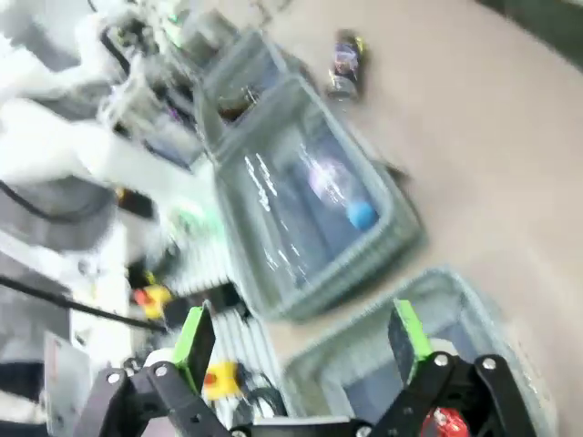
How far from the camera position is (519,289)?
286 millimetres

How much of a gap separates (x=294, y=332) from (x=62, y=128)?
670 millimetres

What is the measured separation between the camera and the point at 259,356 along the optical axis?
0.64 metres

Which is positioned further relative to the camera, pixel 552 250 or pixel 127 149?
pixel 127 149

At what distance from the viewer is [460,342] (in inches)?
11.72

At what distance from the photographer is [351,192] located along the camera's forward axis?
1.398 ft

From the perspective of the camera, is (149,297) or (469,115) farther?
(149,297)

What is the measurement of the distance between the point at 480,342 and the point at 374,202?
21.7 cm

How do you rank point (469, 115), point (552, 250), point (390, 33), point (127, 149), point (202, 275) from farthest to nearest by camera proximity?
point (202, 275) → point (127, 149) → point (390, 33) → point (469, 115) → point (552, 250)

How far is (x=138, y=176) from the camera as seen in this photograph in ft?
2.54

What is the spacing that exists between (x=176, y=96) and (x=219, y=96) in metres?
1.52

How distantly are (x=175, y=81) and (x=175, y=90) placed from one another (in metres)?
0.07

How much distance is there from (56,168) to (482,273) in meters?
0.83

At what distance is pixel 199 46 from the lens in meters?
1.90

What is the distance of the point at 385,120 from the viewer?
47.0cm

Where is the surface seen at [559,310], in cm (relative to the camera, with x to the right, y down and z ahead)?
(27.0, 8.7, 24.9)

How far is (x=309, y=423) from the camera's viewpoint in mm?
79

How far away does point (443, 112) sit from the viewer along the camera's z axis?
41.2 centimetres

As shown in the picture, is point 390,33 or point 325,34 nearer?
point 390,33

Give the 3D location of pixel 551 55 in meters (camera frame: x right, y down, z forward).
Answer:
(0.364, -0.238, 0.318)

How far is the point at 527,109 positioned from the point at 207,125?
0.59 metres

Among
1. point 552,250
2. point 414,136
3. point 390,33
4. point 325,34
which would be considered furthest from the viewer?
point 325,34

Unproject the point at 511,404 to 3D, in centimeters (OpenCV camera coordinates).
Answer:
(6.1, 5.0, 6.8)
